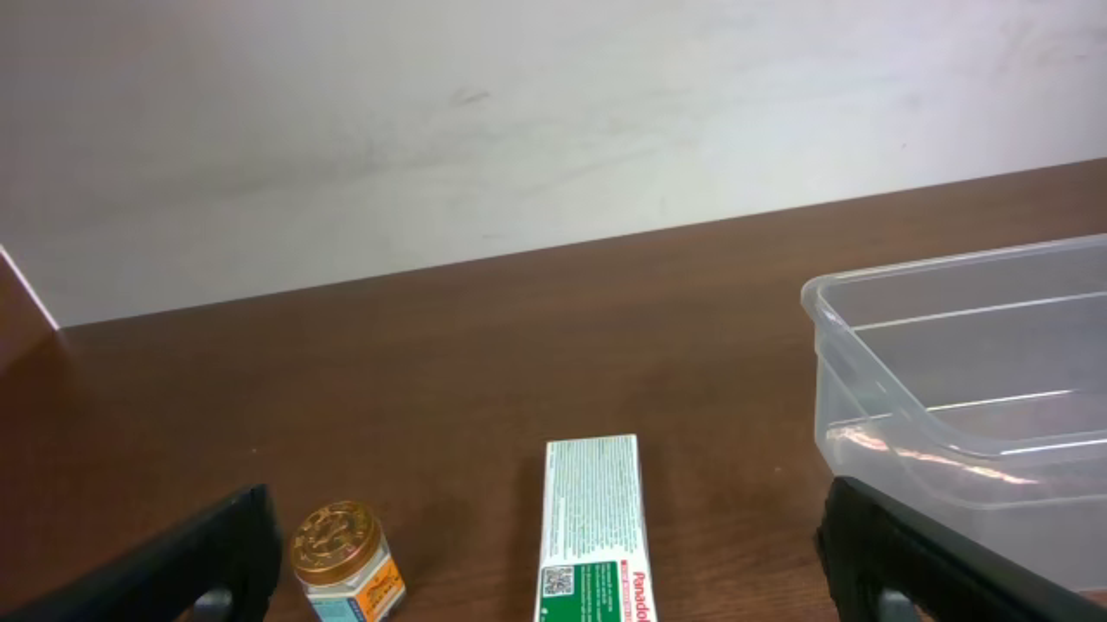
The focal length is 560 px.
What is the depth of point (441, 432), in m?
0.382
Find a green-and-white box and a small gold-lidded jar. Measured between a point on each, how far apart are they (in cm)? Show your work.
Green-and-white box: at (594, 567), depth ≈ 24.4 cm
Small gold-lidded jar: at (343, 564), depth ≈ 23.8 cm
Gap in the image plane ≈ 10.7 cm
Depth gap = 24.4 − 23.8 = 0.6 cm
Distance = √(gap in the image plane² + depth gap²) = √(10.7² + 0.6²) = 10.7 cm
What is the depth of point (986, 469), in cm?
19.5
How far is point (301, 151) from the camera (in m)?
0.568
